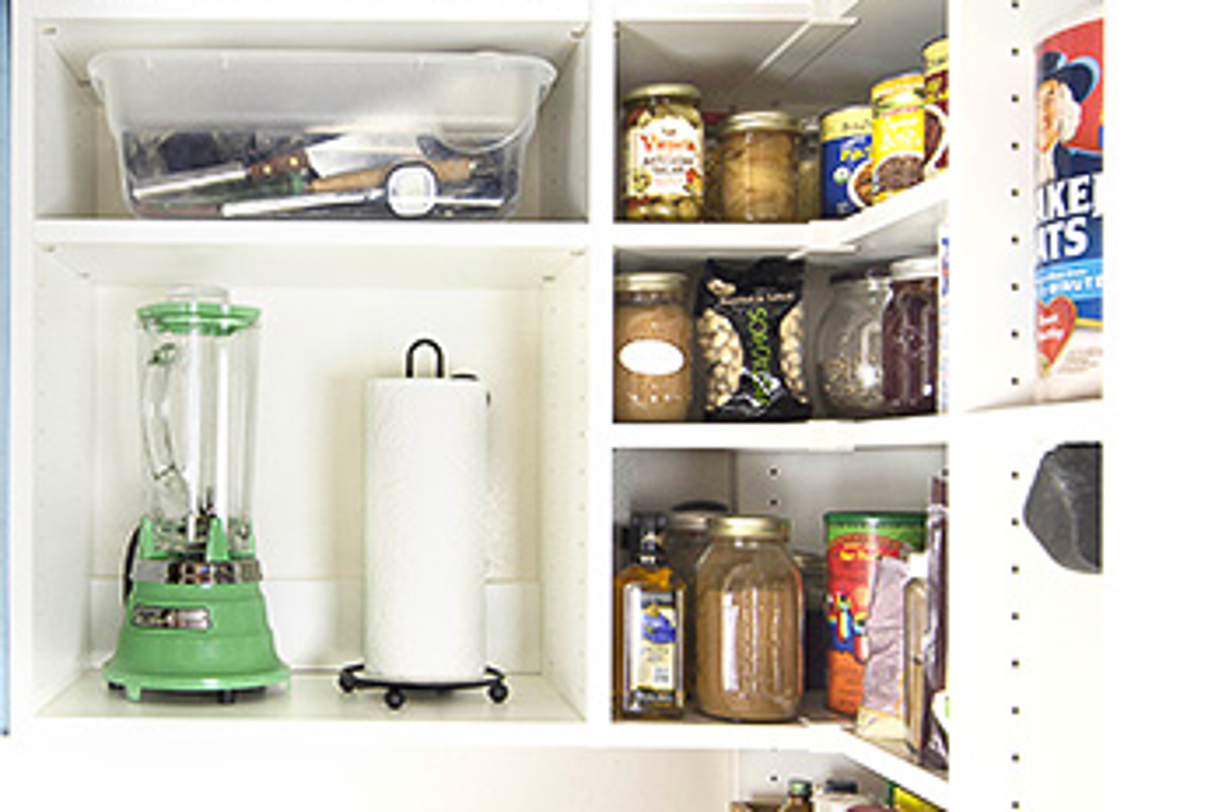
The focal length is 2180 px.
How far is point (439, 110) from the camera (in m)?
2.000
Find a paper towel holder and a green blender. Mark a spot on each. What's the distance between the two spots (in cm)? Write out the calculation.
Paper towel holder: pixel (418, 687), depth ~ 211.3 cm
Green blender: pixel (197, 509), depth ~ 225.3 cm
Offset across the image ~ 28.7 cm
Depth offset = 225.3 - 211.3 = 14.0 cm
Straight-line distance = sqrt(offset across the image**2 + depth offset**2) = sqrt(28.7**2 + 14.0**2) = 31.9 cm
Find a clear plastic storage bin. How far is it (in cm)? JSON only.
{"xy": [320, 131], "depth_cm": 199.5}
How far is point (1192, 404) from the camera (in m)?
0.939
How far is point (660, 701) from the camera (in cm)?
202.7
